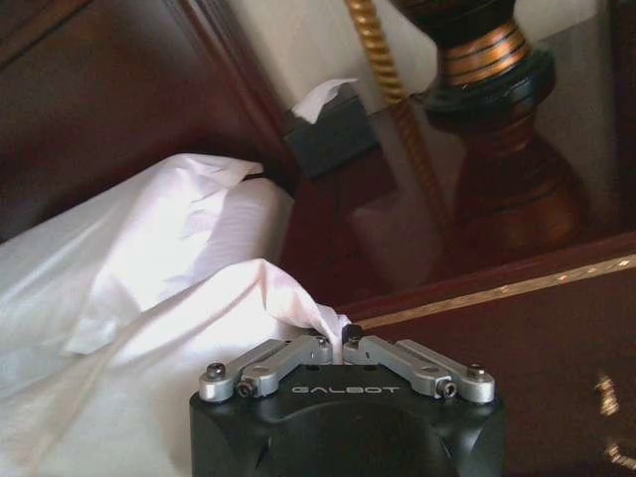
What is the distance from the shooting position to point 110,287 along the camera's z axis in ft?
1.602

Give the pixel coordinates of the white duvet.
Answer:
(288, 293)
